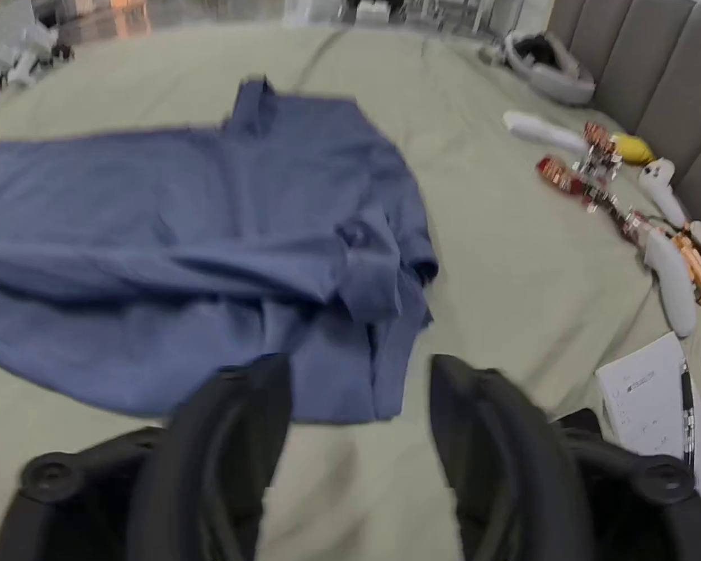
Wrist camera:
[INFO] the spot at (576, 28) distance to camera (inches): 19.0
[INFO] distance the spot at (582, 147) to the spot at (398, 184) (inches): 13.7
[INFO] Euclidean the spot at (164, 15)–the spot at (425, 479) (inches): 210.1
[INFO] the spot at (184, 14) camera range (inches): 109.9
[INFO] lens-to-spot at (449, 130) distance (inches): 14.5
